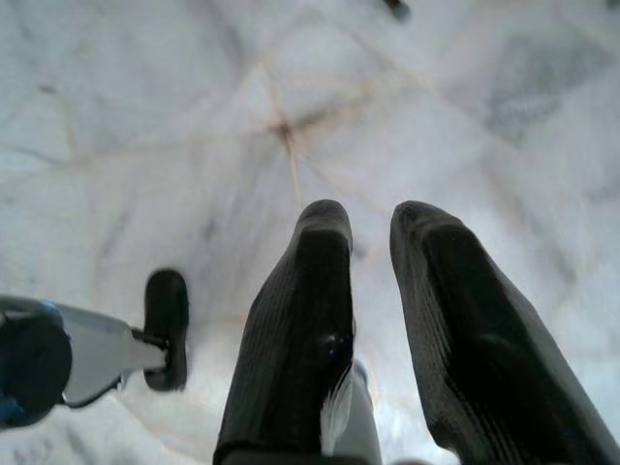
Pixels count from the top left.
Order pixel (34, 382) and pixel (76, 390) by distance to the camera: which is closest?

Pretty sure it's pixel (34, 382).

checking depth order, pixel (577, 174) or pixel (64, 67) nearer the camera?

Closer: pixel (577, 174)

How far does the camera sit from pixel (242, 76) in centimetres?

The depth is 72.4cm.

Estimate the distance from the camera to pixel (170, 348). Report lengths in centimetres.

Close to 60.2cm.

How much distance separates the camera from pixel (370, 127) in centimetres?

I'd estimate 68.8cm.

Not the pixel distance, the real one: how far is pixel (64, 67) from pixel (76, 390) in centimetres?

My estimate is 71.6cm.

